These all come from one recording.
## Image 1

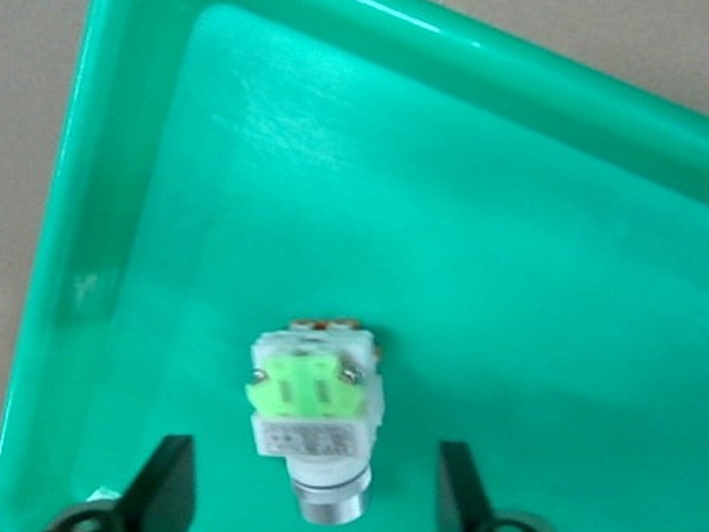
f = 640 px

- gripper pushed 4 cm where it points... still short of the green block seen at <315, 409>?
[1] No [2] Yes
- [1] No
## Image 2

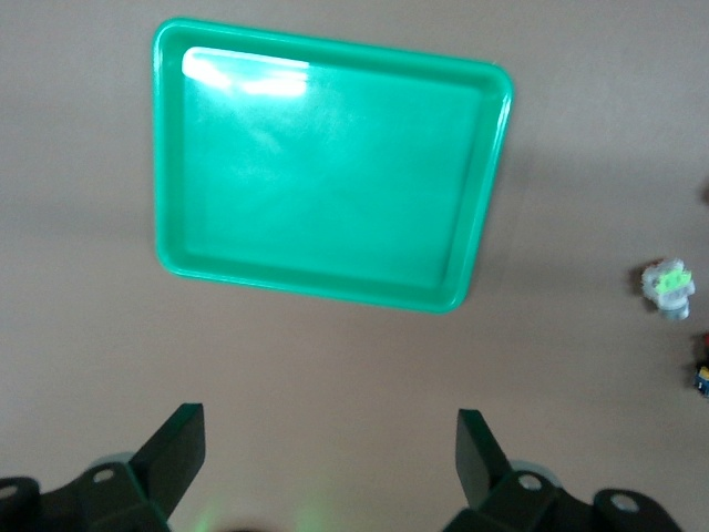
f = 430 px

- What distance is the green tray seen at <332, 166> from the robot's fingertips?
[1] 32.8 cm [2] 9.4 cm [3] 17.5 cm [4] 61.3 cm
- [1] 32.8 cm
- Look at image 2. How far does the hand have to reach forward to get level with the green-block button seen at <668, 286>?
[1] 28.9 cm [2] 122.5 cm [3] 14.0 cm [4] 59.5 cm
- [1] 28.9 cm
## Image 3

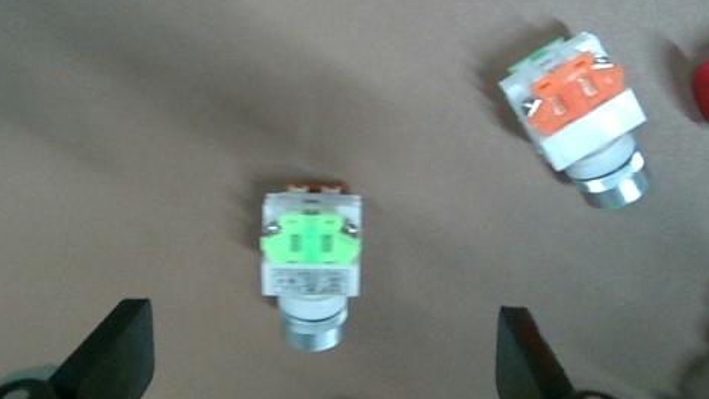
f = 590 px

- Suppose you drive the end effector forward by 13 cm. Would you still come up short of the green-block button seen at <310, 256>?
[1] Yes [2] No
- [2] No
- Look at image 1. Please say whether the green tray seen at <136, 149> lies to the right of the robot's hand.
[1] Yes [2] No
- [2] No
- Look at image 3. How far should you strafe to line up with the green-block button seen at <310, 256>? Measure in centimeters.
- left 0.9 cm
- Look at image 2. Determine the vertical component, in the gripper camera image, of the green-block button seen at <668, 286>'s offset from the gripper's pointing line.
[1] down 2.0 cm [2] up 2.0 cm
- [2] up 2.0 cm
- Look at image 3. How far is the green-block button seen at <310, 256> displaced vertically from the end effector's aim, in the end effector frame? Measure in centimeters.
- up 0.7 cm
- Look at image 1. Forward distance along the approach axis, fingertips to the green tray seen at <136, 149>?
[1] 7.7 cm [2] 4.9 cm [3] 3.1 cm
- [2] 4.9 cm
